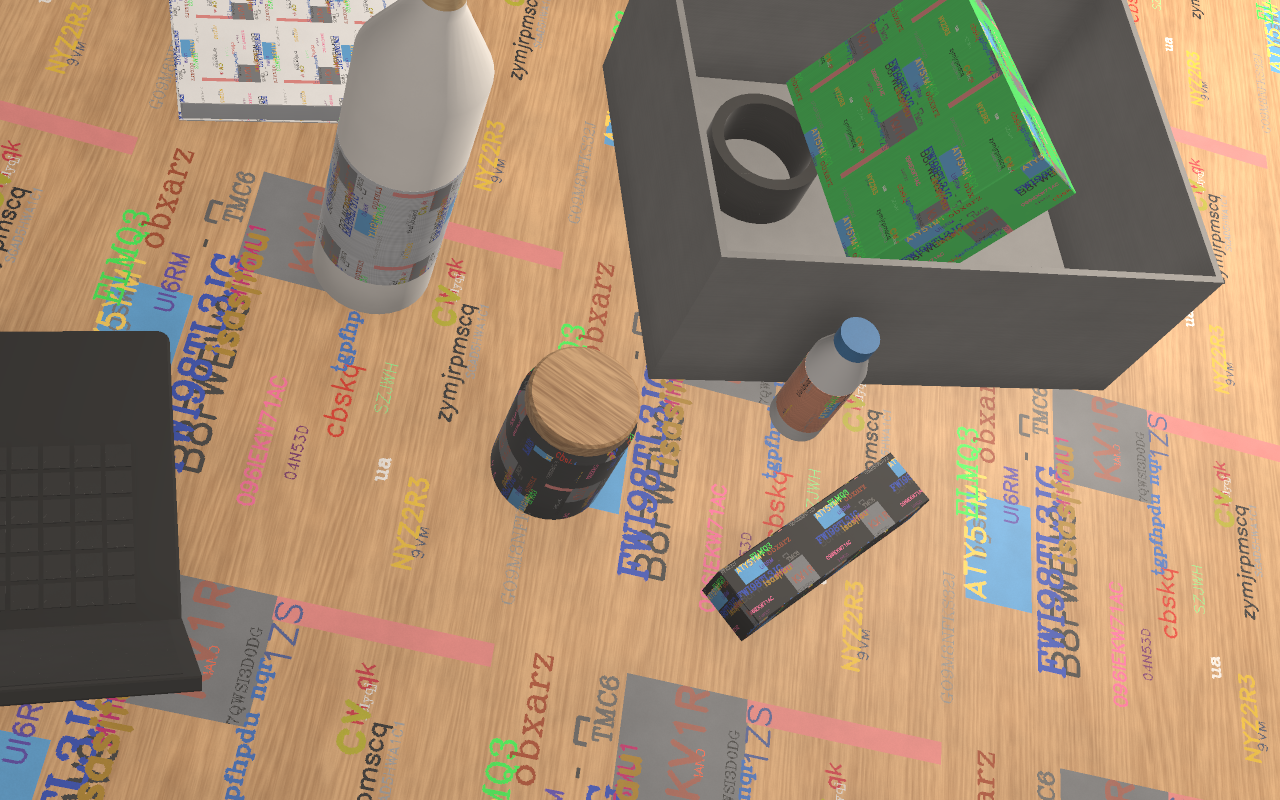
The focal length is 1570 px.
please estimate depth for the bottle seen at (824,380) 44.4 inches
depth check: the spot at (66,625) beyond the box seen at (814,546)? (Y/N) N
Looking at this photo, is the jar seen at (565,432) or the spot at (1027,349) farther from where the picture was taken? the spot at (1027,349)
Please compare the spot at (74,740) and the spot at (692,167) and say which is nearer to the camera. the spot at (74,740)
How far is the spot at (909,567) from me, looking through this camera? 46.3 inches
What's the camera's distance to the spot at (766,605)? 42.7 inches
Quick one: depth of the spot at (57,384)? 40.9 inches
Checking: how far is the box seen at (814,546) from the jar seen at (565,432)? 8.6 inches
